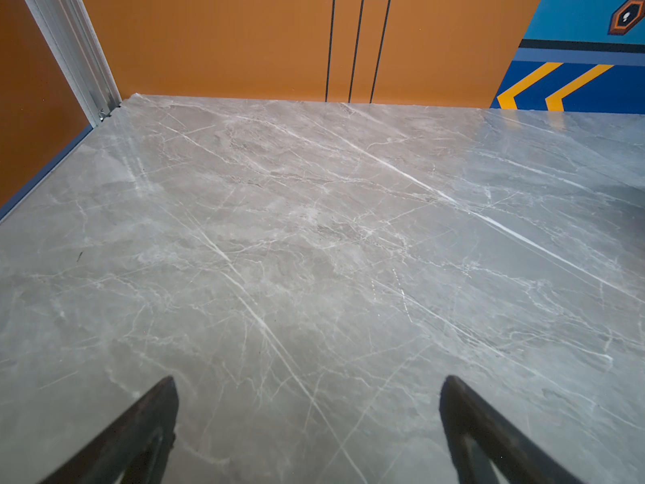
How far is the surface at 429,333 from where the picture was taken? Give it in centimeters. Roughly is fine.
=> 18 centimeters.
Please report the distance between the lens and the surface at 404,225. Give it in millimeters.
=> 245 millimeters.
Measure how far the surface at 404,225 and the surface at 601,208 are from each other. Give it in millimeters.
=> 216 millimeters.
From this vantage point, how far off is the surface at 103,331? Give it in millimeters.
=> 163 millimeters.
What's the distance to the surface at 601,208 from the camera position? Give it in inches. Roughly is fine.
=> 11 inches.
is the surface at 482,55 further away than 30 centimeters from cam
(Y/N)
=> Y.
